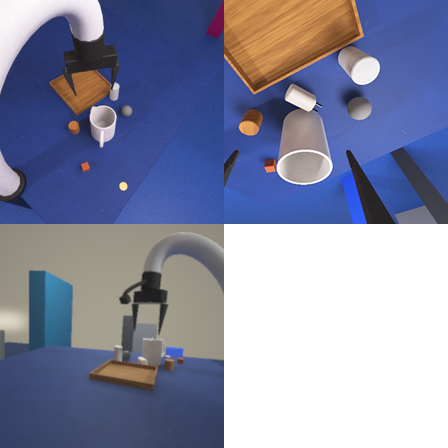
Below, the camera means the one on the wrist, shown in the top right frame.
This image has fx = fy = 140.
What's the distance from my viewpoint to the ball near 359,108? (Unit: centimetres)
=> 25 centimetres
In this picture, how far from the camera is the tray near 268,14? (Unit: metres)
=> 0.17 metres
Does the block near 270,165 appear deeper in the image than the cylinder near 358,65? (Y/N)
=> Y
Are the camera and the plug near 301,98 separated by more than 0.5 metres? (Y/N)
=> N
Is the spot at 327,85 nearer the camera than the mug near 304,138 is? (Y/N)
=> N
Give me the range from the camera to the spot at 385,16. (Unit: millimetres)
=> 214 millimetres
